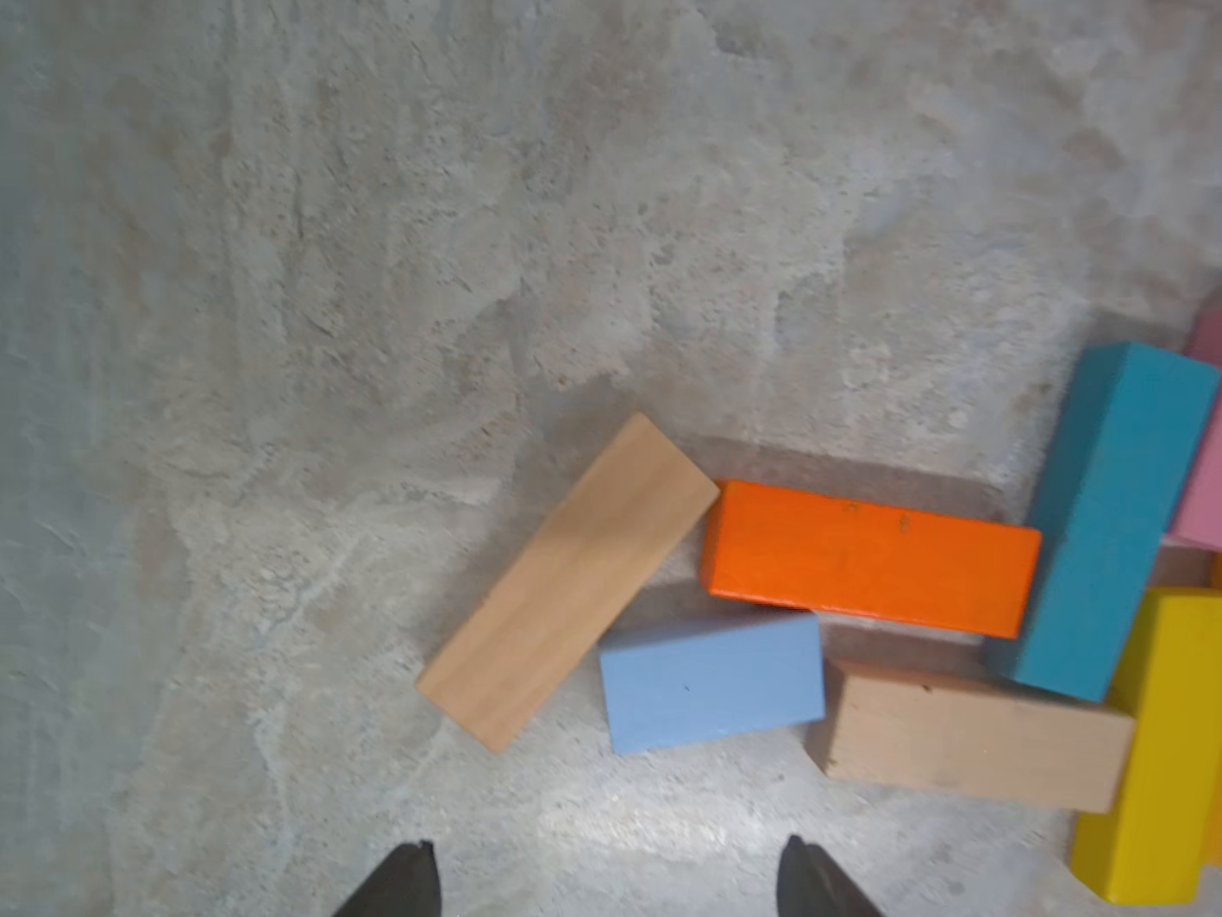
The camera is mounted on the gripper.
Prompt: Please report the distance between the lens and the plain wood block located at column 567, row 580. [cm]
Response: The plain wood block located at column 567, row 580 sits about 14.6 centimetres away.

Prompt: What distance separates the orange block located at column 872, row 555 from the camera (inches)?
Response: Roughly 6.0 inches from the viewpoint.

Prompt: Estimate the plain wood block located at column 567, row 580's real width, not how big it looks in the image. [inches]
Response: 1.2 inches, roughly.

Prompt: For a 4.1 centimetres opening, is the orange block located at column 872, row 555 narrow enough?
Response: yes

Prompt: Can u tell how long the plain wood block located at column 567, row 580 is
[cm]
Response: It's about 8.6 centimetres long.

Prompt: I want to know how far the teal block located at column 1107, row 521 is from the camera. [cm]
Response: Roughly 15.6 centimetres.

